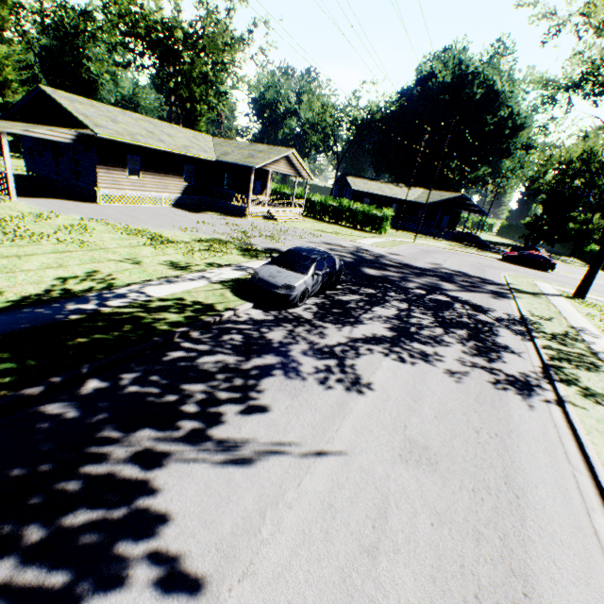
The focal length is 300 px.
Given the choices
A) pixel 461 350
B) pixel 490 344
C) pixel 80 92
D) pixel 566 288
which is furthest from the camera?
pixel 80 92

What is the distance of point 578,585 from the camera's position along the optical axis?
3848 mm

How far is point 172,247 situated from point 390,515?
45.8ft

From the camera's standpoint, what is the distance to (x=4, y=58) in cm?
3600

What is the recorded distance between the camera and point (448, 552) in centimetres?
392

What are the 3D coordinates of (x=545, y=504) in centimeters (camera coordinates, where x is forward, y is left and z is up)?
(489, -393, -328)

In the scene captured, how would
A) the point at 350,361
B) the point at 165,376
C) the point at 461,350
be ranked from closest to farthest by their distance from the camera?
the point at 165,376 → the point at 350,361 → the point at 461,350

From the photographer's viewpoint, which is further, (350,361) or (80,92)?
(80,92)

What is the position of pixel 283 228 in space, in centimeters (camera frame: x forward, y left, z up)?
(2633, 160, 638)

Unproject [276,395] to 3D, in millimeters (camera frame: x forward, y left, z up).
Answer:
(6098, 505, -1896)

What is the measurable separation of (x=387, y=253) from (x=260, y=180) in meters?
18.8

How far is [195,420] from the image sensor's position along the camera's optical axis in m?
5.15

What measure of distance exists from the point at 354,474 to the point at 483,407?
416 centimetres

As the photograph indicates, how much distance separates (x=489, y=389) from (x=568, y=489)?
9.14 ft

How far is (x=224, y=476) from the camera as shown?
14.1ft

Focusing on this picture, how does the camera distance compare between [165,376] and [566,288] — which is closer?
[165,376]

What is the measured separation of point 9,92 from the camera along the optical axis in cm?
3669

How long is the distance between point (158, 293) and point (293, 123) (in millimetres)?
84224

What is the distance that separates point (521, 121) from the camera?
2304 inches

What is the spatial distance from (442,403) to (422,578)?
3.88m

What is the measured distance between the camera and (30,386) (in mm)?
5039

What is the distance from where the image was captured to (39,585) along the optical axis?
2932 millimetres

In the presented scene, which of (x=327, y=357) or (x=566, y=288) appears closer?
(x=327, y=357)
